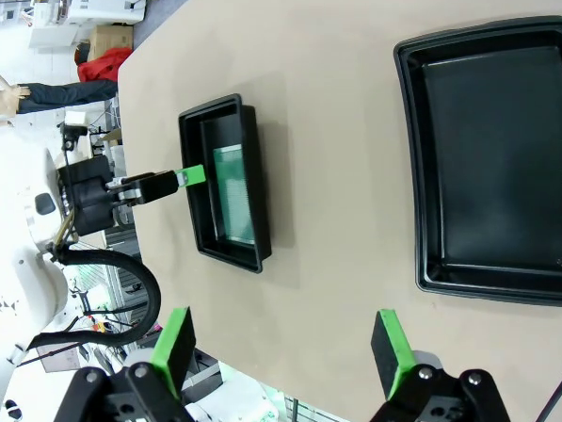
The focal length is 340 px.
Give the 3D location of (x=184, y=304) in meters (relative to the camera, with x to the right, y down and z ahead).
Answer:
(-0.181, 0.174, 0.593)

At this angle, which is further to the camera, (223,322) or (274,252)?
(223,322)

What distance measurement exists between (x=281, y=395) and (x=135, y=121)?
0.65 m

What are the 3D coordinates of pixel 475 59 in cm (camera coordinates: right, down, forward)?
(14.5, -11.4, 20.4)

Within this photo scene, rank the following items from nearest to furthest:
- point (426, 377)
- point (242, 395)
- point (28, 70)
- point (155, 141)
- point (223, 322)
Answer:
point (426, 377) < point (223, 322) < point (155, 141) < point (242, 395) < point (28, 70)

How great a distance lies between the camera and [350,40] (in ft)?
0.90

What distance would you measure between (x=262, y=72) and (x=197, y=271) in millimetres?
332

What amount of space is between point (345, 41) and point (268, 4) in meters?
0.12

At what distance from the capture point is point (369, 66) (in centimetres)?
26.9

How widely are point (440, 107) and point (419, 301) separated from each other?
0.17 meters

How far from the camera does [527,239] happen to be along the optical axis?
7.93 inches

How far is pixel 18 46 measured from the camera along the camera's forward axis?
2.21 metres

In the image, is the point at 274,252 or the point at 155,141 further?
the point at 155,141

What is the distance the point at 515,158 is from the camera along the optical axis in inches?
7.86

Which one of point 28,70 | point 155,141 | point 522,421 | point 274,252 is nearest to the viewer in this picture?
point 522,421

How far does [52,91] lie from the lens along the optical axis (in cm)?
214.9

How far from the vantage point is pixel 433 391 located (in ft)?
0.27

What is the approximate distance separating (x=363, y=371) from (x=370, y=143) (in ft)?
0.79

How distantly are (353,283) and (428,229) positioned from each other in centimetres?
11.1

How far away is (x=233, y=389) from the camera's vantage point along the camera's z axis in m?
0.69

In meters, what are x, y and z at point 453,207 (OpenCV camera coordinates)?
(0.135, -0.003, 0.240)

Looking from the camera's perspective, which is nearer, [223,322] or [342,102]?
[342,102]

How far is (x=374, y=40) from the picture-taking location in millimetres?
260
